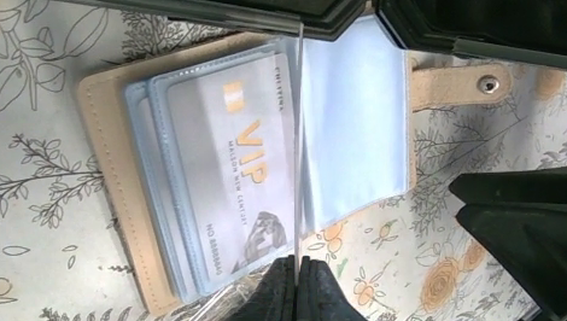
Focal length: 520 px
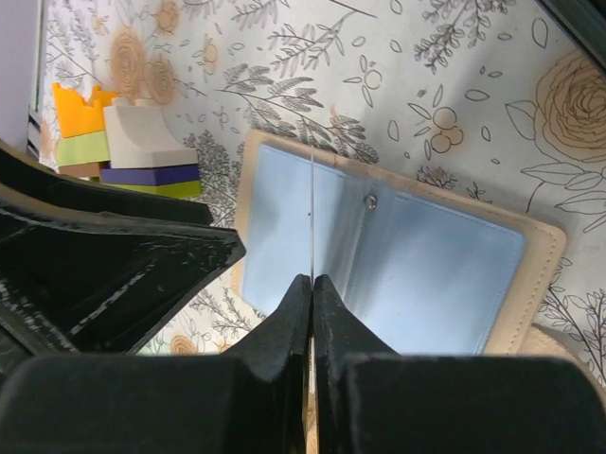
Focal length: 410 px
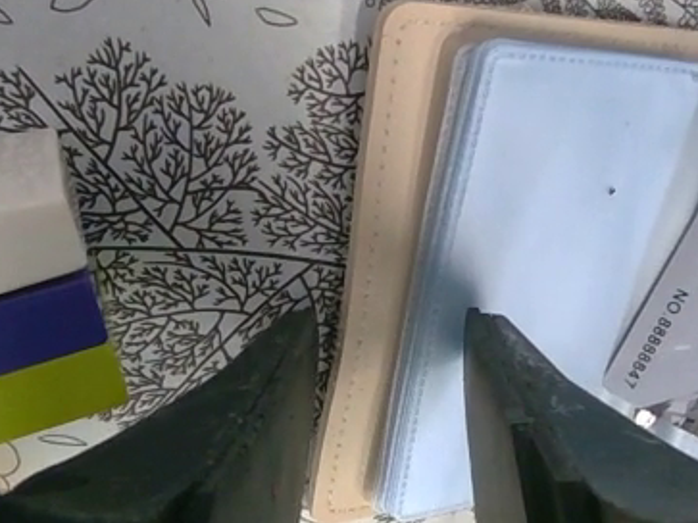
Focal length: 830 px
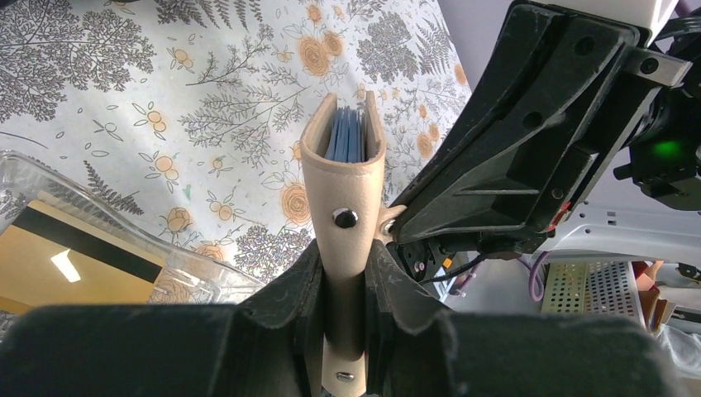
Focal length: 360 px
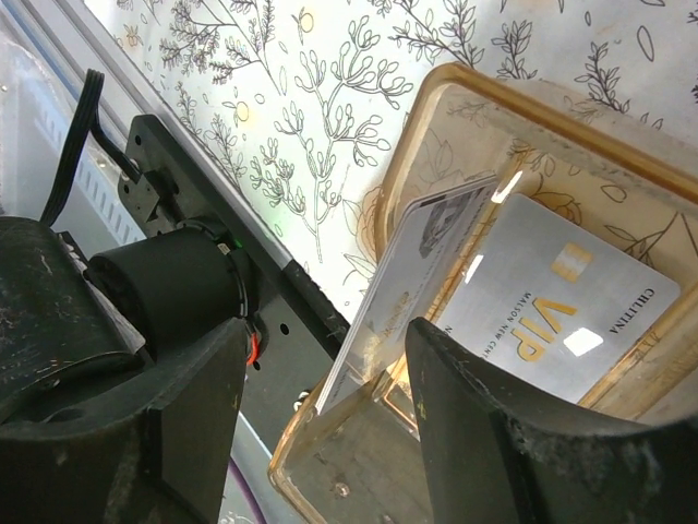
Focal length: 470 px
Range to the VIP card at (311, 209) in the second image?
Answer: Somewhere near 19.8 cm.
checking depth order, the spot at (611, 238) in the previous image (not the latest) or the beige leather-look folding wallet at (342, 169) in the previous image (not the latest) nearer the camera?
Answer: The beige leather-look folding wallet at (342, 169) in the previous image (not the latest) is nearer the lens.
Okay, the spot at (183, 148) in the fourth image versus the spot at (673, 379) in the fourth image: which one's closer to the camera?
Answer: That's the spot at (673, 379) in the fourth image.
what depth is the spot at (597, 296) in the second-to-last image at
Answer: About 71.0 cm from the camera.
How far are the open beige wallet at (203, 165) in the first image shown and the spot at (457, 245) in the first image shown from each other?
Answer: About 22.5 cm, straight-line.
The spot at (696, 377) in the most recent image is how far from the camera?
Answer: Estimated at 14.0 cm.
